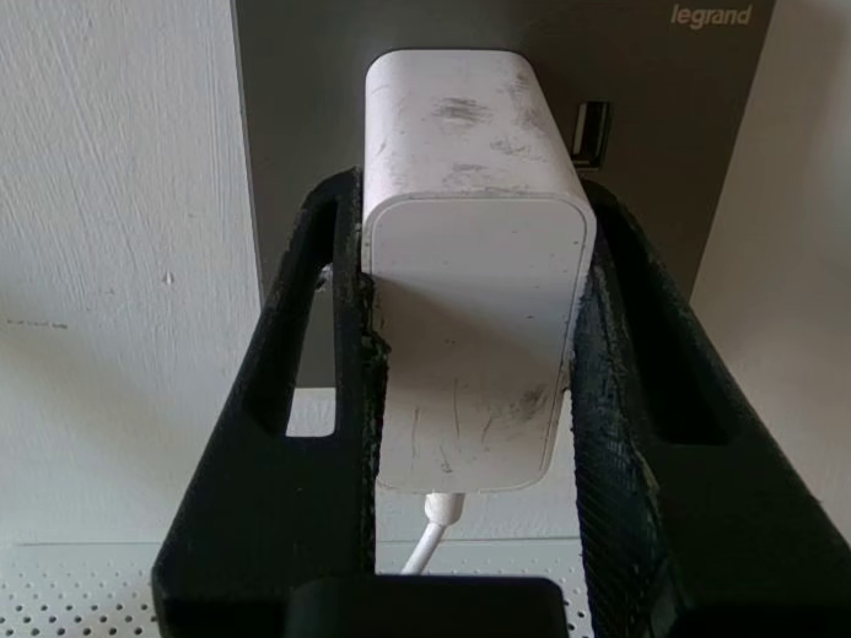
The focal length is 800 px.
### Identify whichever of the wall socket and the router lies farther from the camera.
the router

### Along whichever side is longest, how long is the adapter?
7.0 cm

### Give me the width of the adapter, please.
2.9 cm

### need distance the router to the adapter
16.1 cm

